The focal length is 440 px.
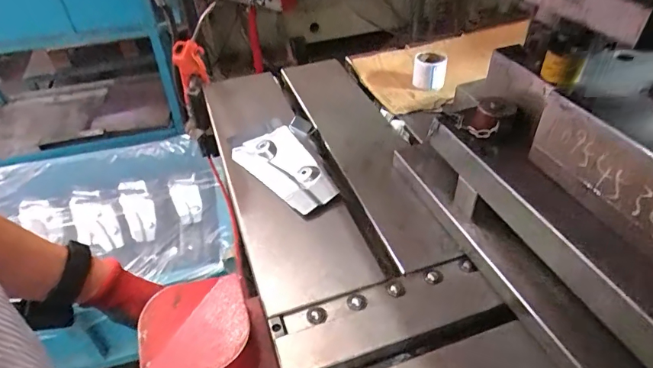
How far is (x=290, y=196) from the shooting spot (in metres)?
0.660

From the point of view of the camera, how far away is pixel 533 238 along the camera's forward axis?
0.474 m

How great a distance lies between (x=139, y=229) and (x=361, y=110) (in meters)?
1.071

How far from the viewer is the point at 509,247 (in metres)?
0.517

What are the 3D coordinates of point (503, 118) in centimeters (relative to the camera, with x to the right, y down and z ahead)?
(21.7, -8.0, 54.0)

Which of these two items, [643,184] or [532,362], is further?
[532,362]

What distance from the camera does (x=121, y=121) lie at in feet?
8.184

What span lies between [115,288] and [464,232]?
426 mm

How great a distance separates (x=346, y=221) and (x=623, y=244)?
0.330 meters

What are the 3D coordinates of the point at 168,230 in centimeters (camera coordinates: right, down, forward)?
(-57.2, 17.0, 160.3)

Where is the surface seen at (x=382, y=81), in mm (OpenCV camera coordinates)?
(118, -216, 929)

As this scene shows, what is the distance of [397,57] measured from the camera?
93.5cm

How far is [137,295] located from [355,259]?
26.7cm

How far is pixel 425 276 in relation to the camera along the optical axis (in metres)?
0.546

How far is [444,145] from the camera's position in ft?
1.950

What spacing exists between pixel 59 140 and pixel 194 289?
2234 millimetres

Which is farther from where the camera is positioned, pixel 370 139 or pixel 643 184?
pixel 370 139

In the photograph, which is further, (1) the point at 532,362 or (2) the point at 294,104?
(2) the point at 294,104

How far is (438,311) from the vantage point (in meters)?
0.505

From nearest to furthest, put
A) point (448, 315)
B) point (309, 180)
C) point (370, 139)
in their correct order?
point (448, 315)
point (309, 180)
point (370, 139)

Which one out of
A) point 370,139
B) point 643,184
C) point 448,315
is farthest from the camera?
point 370,139

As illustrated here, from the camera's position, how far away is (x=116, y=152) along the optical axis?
173.8 centimetres

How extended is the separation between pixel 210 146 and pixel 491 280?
659 mm
